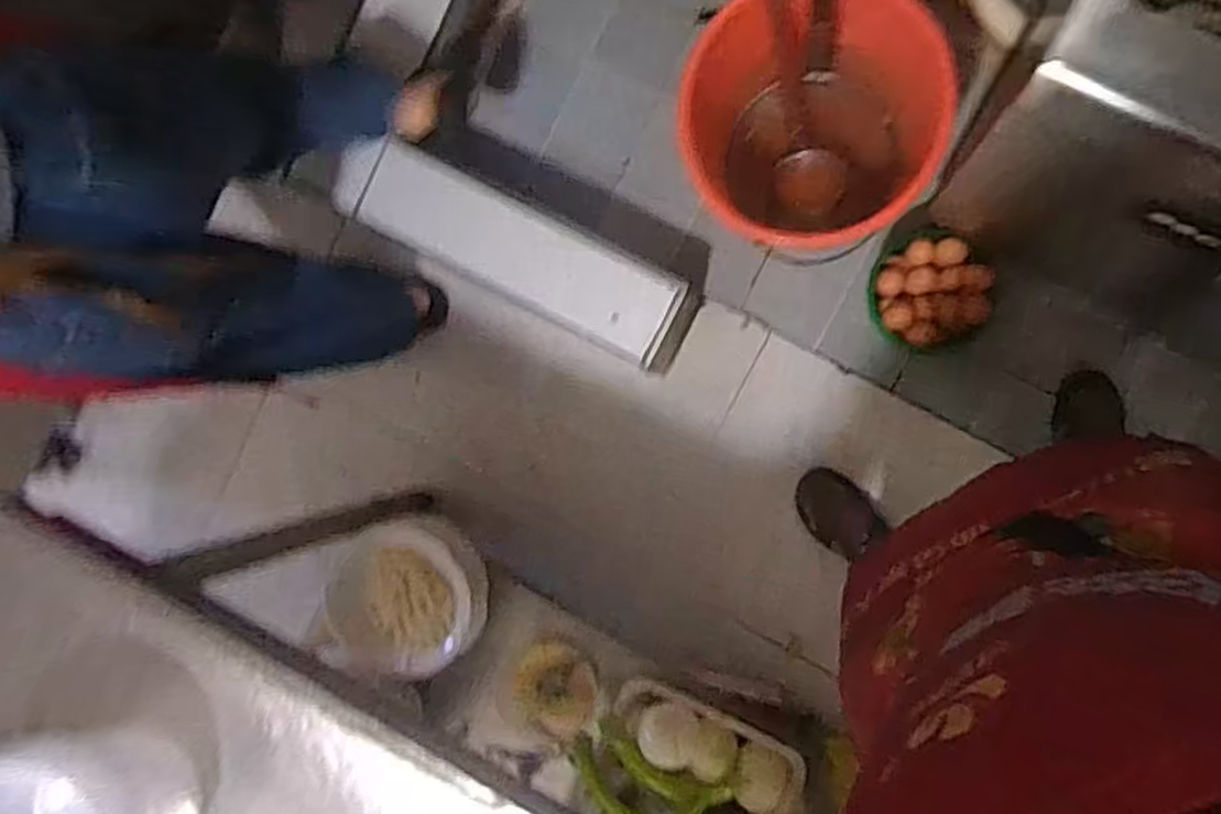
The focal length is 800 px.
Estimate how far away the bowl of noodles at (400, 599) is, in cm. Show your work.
Endpoints: (321, 600), (489, 599)
True span ~ 24.6 cm
Apparent span = sqrt((489 - 321)**2 + (600 - 599)**2) = 168 px
Distance = focal length * true span / apparent span = 800 * 24.6 / 168 = 117.1 cm
